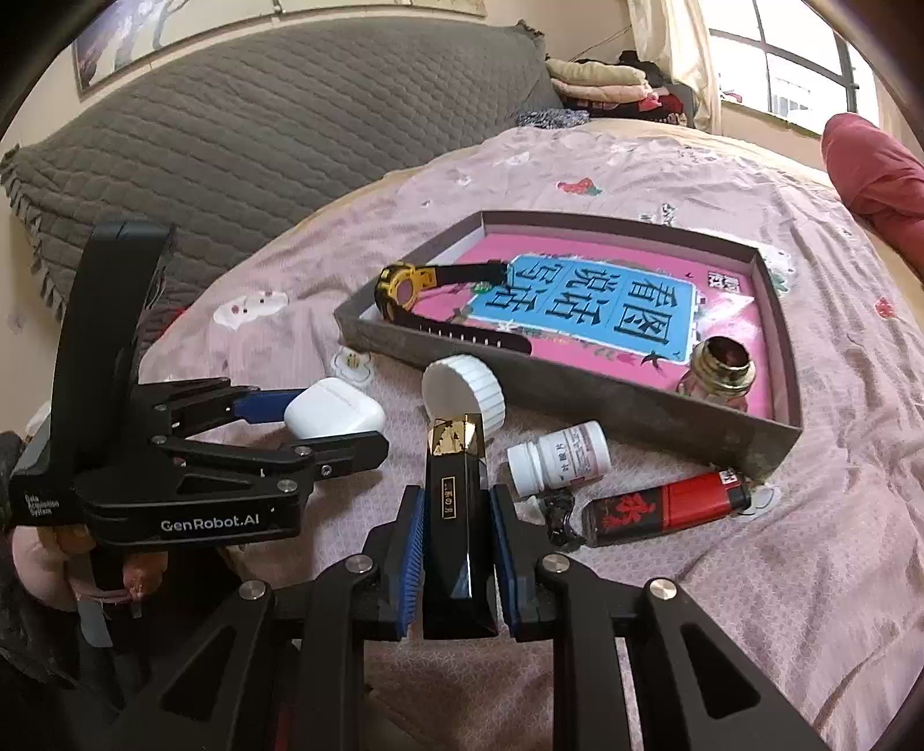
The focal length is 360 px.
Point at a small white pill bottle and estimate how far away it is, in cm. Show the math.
Pixel: (558, 457)
Opposite edges: (509, 474), (607, 446)
Span in pixels = √((607 - 509)² + (474 - 446)²) = 102 px
Real span ≈ 4.7 cm
Distance = focal length · real span / span in pixels = 360 · 4.7 / 102 = 16.6 cm
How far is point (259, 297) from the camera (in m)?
0.362
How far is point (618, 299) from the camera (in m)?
0.237
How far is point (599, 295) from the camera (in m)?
0.244
